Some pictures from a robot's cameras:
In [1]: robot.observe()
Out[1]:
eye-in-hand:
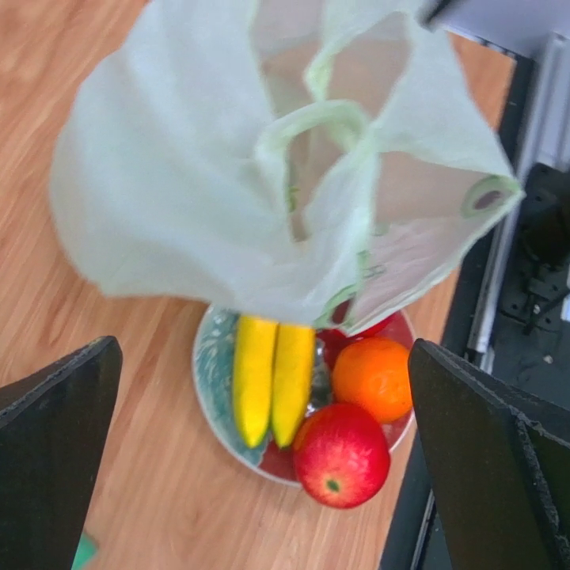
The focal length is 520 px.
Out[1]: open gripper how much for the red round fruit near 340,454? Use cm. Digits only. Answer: 7.6
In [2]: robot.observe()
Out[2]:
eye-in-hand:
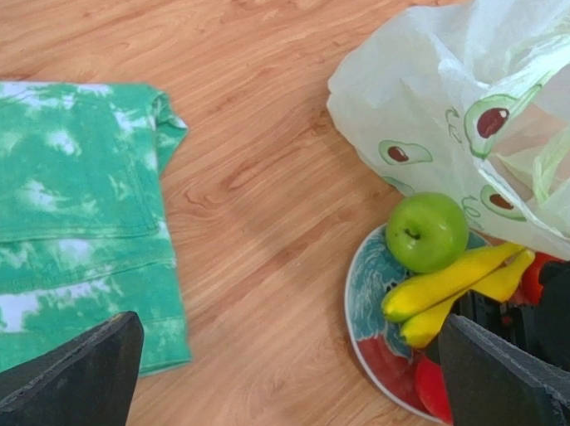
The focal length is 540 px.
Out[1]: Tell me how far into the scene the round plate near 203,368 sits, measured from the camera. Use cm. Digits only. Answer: 46.4
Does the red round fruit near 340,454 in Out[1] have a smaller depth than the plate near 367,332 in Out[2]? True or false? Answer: true
